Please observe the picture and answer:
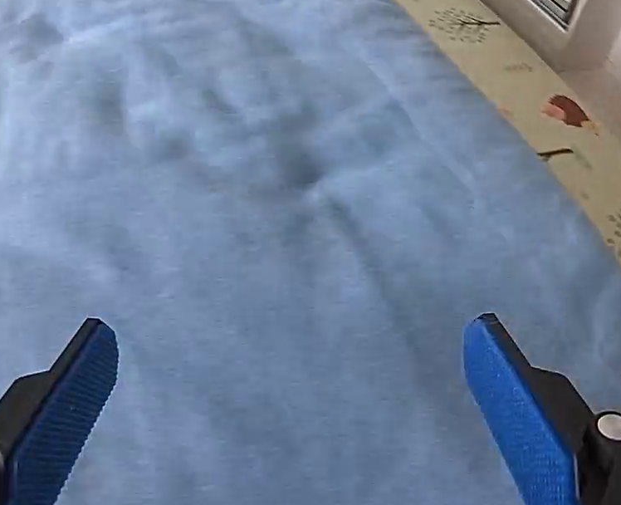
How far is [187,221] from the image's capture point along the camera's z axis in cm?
19.1

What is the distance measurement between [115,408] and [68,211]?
84 mm

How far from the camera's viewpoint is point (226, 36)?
0.269 meters

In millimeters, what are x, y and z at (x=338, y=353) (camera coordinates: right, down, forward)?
(9, 34, 168)

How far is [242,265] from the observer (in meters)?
0.183

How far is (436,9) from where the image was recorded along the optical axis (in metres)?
1.323

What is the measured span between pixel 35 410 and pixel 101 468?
0.070 metres

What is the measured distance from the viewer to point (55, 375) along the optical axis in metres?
0.087

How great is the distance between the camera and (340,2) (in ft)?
1.023

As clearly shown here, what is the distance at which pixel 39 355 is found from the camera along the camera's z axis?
151mm

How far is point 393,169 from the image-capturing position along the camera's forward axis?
225mm

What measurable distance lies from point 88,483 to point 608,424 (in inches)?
5.28

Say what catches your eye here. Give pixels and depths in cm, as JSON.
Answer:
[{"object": "blue bed", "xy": [123, 150], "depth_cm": 20.8}]

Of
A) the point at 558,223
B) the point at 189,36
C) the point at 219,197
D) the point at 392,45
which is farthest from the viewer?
the point at 392,45

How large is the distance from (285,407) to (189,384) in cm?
3.0

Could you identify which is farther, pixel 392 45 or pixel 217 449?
pixel 392 45

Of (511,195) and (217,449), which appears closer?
(217,449)

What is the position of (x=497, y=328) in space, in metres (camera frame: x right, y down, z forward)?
(0.042, 0.018, 0.109)
